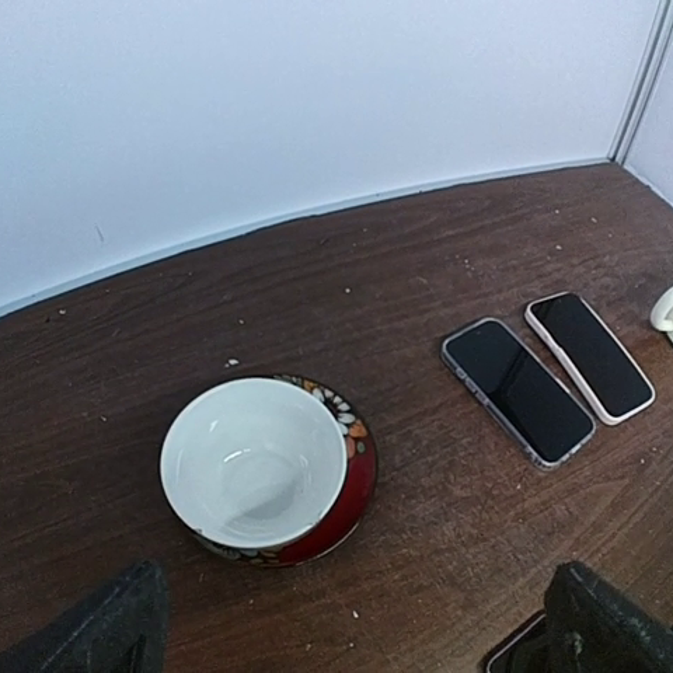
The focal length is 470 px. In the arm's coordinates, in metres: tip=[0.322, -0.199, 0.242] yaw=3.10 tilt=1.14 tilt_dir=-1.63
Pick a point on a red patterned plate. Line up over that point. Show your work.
Red patterned plate: at (342, 519)
Going straight down, the gripper lands at: (343, 658)
Offset right in the image ≈ -0.003 m
Offset up in the image ≈ 0.090 m
Image right, in the arm's axes = (cos(yaw), sin(yaw)) = (cos(3.10), sin(3.10)) = (-0.999, 0.042)
Image up, in the arm's axes = (-sin(yaw), cos(yaw)) = (-0.042, -0.999)
Move = offset right × image right + offset up × image up = -0.003 × (-0.999, 0.042) + 0.090 × (-0.042, -0.999) = (-0.001, -0.090) m
New position = tip + move = (0.322, -0.199) + (-0.001, -0.090) = (0.321, -0.289) m
Distance to move = √((-0.001)² + (-0.090)²) = 0.090 m
Lined up already (within 0.02 m)? 0.090 ≥ 0.02, so no
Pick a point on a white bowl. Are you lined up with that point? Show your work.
White bowl: at (254, 452)
Going straight down, the gripper lands at: (343, 658)
Offset right in the image ≈ -0.067 m
Offset up in the image ≈ 0.137 m
Image right, in the arm's axes = (cos(yaw), sin(yaw)) = (cos(3.10), sin(3.10)) = (-0.999, 0.042)
Image up, in the arm's axes = (-sin(yaw), cos(yaw)) = (-0.042, -0.999)
Move = offset right × image right + offset up × image up = -0.067 × (-0.999, 0.042) + 0.137 × (-0.042, -0.999) = (0.061, -0.140) m
New position = tip + move = (0.322, -0.199) + (0.061, -0.140) = (0.383, -0.339) m
Distance to move = √(0.061² + (-0.140)²) = 0.153 m
Lined up (within 0.02 m)? 0.153 ≥ 0.02, so no
